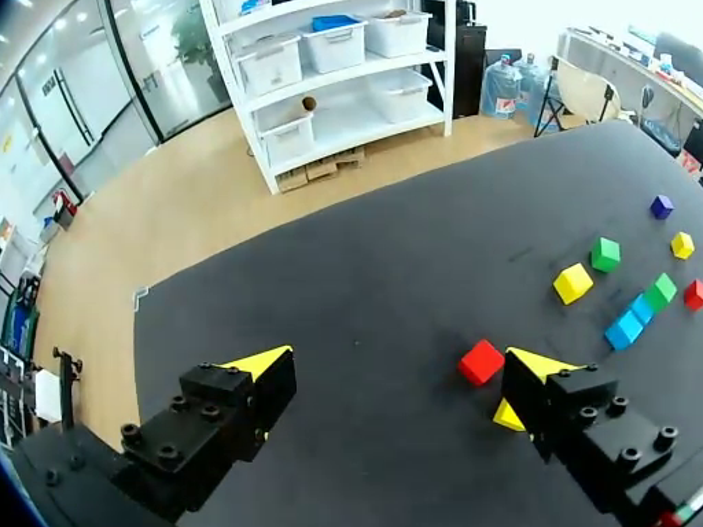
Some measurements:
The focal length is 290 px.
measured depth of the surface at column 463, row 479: 192 mm
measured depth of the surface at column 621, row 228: 286 mm
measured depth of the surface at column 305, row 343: 298 mm
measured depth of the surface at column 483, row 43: 1273 mm
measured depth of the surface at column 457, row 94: 1560 mm
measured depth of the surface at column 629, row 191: 316 mm
